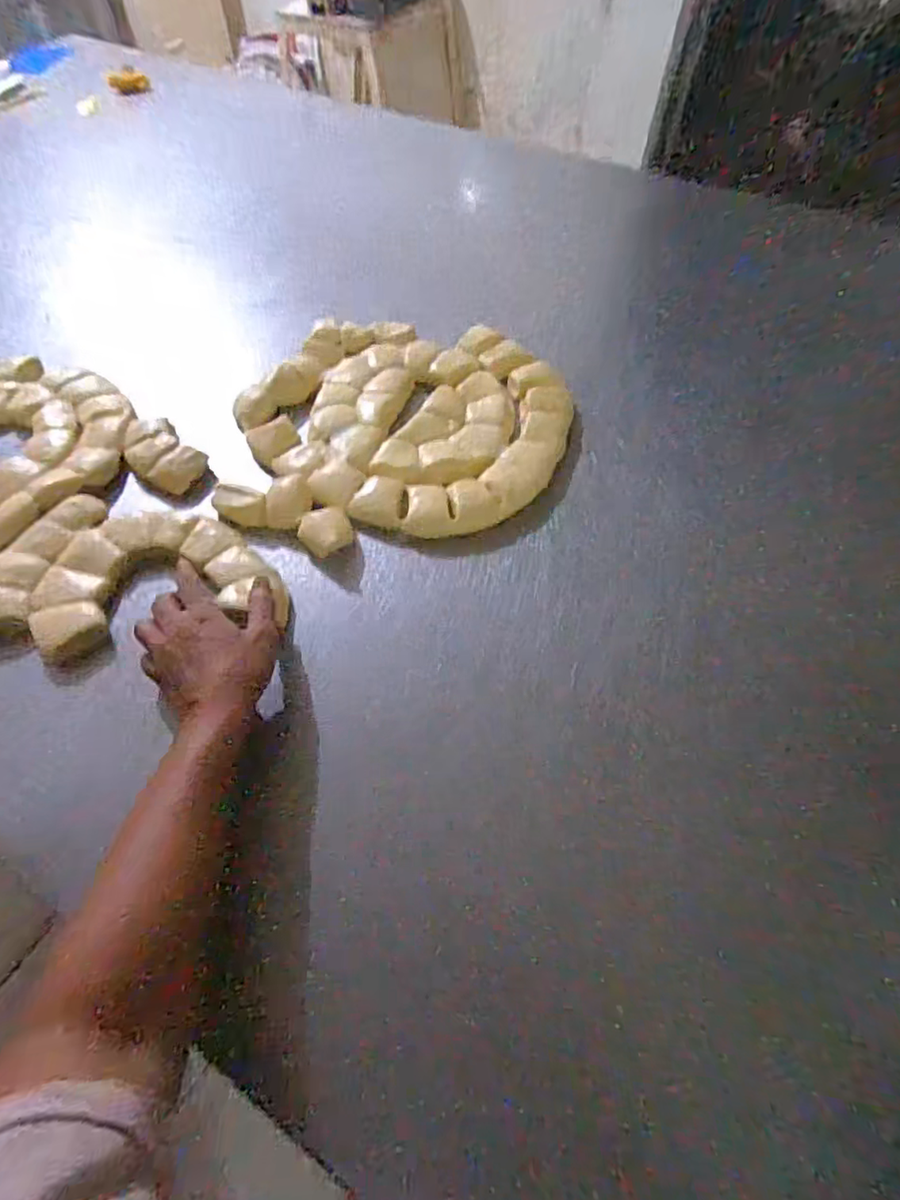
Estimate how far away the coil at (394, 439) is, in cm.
61.2
